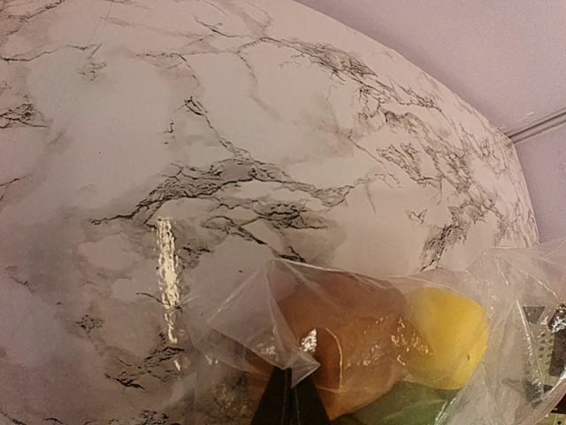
What's the depth to pixel (126, 124)? Roughly is fine. -> 126 millimeters
What's the depth to pixel (67, 139)? Roughly is fine. -> 107 millimeters
What's the depth to pixel (66, 154)? Roughly is fine. -> 106 millimeters
What's the depth to pixel (419, 43)? Roughly is fine. -> 332 millimeters
What's the depth to pixel (105, 53)? Roughly is fine. -> 125 millimeters
What's the depth to pixel (144, 114)? Roughly is fine. -> 132 millimeters
What is the true 3D distance from pixel (122, 390) to pixel (67, 139)? Roughly is fine. -> 112 millimeters
Where along the depth axis is pixel (122, 390), counting from the camera? Roughly is fine. -> 96 millimeters
